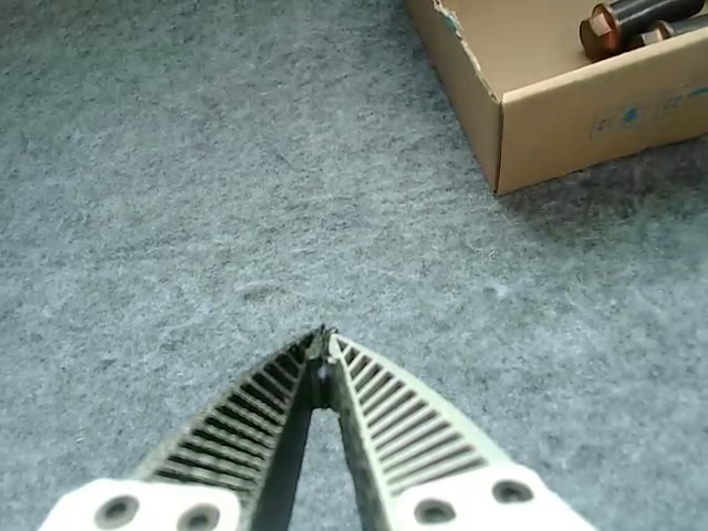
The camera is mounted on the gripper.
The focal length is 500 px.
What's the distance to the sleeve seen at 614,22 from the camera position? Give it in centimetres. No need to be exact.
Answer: 20 cm
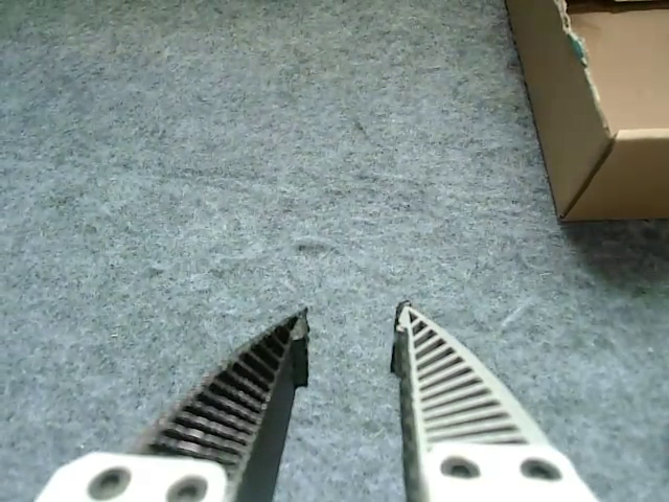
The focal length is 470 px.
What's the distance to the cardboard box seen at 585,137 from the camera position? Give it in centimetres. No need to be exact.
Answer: 16 cm
